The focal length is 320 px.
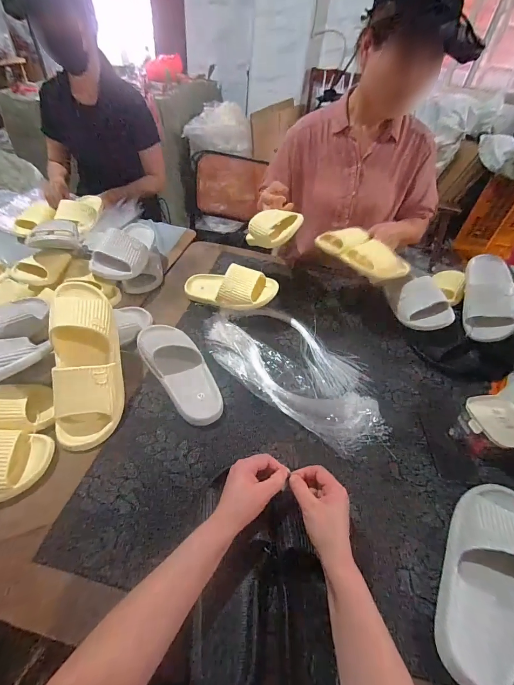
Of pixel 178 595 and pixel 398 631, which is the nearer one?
pixel 178 595

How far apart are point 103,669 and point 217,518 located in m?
0.174

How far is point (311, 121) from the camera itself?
0.882 meters

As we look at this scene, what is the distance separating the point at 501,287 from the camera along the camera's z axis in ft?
2.489

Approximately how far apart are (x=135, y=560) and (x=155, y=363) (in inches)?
12.61

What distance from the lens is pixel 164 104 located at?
1966mm

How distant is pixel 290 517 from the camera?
1.493 feet

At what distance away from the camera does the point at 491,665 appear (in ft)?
1.265

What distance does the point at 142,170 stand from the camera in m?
1.245

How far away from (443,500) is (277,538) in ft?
1.011

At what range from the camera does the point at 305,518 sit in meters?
0.423

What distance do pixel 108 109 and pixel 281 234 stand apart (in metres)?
0.903

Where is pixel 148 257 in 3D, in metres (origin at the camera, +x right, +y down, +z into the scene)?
(-0.295, -0.231, 0.860)

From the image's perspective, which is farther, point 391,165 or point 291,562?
point 391,165

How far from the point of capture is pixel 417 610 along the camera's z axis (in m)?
0.436

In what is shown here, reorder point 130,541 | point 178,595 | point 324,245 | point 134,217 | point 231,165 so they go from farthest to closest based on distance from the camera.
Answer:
point 231,165 → point 134,217 → point 324,245 → point 130,541 → point 178,595

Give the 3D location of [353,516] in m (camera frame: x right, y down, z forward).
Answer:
(0.158, 0.286, 0.521)

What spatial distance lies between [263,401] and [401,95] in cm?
76.7

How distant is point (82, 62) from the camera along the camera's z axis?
1006mm

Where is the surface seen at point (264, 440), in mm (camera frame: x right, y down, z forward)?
(14, 184, 595)

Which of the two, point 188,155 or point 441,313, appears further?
point 188,155

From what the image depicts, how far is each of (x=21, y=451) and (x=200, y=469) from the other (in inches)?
11.24

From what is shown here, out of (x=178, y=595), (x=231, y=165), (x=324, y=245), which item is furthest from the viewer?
(x=231, y=165)
